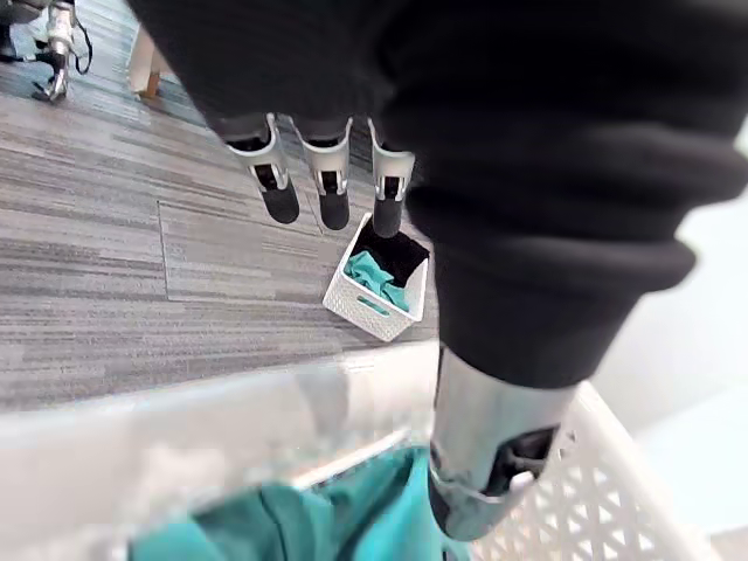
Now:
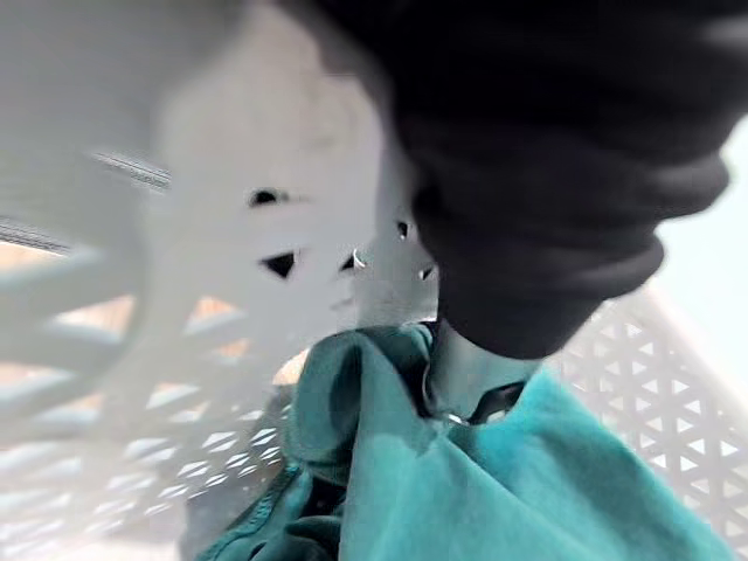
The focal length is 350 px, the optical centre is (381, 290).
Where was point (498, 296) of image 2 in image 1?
on the gripper
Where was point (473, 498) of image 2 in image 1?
out of view
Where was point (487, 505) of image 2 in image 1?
out of view
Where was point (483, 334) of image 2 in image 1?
on the gripper
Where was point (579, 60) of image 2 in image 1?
on the gripper
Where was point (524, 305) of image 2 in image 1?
on the gripper
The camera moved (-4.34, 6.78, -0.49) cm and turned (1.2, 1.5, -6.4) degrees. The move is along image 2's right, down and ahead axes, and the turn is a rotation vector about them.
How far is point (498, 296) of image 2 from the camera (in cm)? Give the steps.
Same point in image 1: it moves with the camera, so can't triangulate
Depth by eye ≈ 7.1 cm
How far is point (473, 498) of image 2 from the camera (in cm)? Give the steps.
Same point in image 1: out of view, so can't triangulate
Depth by eye ≈ 10.4 cm
